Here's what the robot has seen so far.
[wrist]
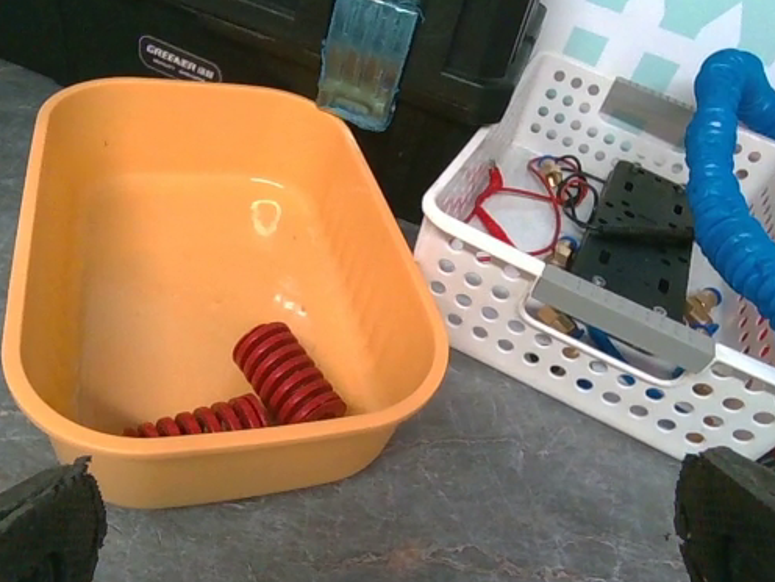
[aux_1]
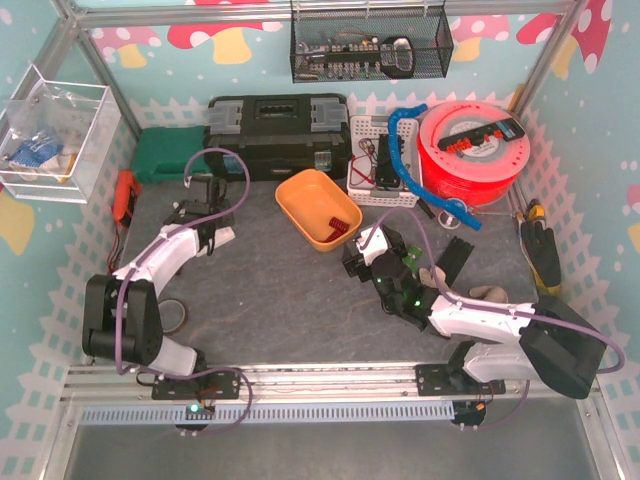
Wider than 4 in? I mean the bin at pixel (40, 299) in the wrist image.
yes
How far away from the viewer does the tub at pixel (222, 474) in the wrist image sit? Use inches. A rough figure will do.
approximately 8 in
